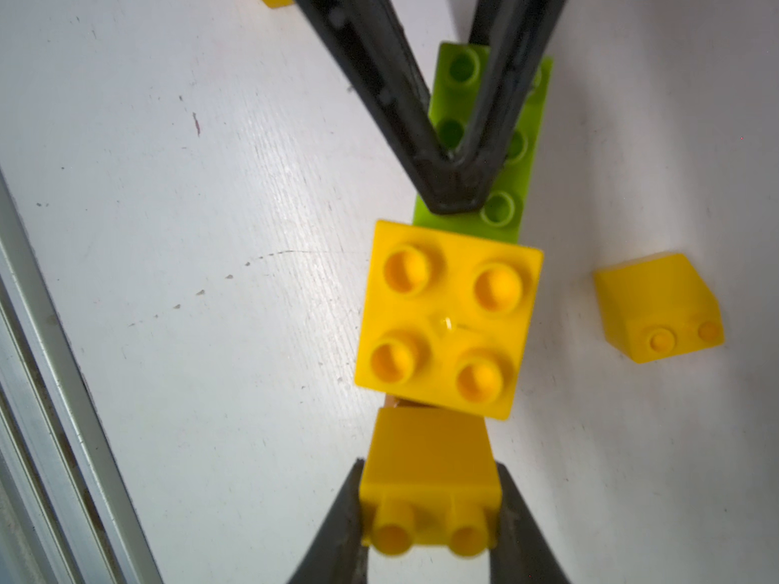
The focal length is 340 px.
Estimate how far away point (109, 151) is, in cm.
17.2
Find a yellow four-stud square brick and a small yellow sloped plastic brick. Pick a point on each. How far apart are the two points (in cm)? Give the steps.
Yellow four-stud square brick: at (447, 317), depth ≈ 7.0 cm
Small yellow sloped plastic brick: at (428, 445), depth ≈ 8.4 cm
Difference across the image ≈ 3.1 cm
Depth difference = 8.4 - 7.0 = 1.4 cm
Total distance = √(difference across the image² + depth difference²) = √(3.1² + 1.4²) = 3.4 cm
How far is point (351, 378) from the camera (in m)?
0.172
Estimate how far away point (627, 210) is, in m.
0.147
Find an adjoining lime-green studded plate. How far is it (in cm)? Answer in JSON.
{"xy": [521, 162], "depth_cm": 8.4}
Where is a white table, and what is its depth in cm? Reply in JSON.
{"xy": [205, 250], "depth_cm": 17.3}
